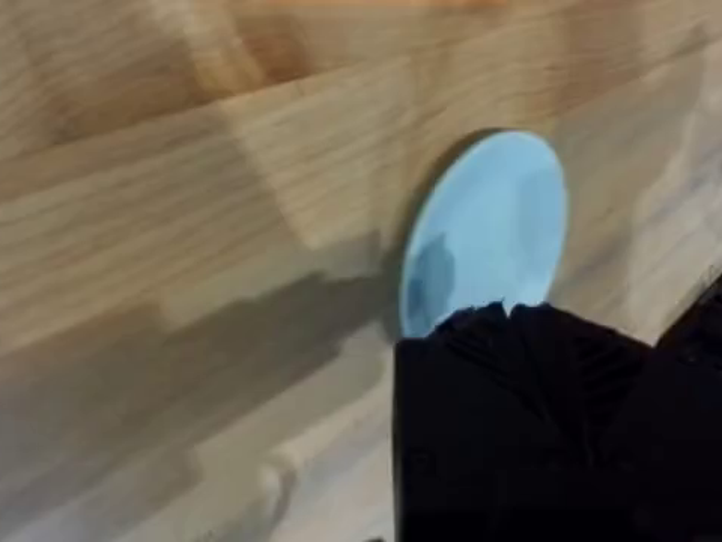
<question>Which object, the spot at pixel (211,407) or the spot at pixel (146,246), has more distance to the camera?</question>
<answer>the spot at pixel (211,407)</answer>
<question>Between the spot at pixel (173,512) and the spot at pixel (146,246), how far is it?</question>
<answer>9.1 cm</answer>
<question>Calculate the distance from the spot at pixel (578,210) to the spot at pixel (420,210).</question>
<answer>13.0 cm</answer>
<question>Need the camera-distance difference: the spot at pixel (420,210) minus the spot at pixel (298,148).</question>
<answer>4.5 cm</answer>
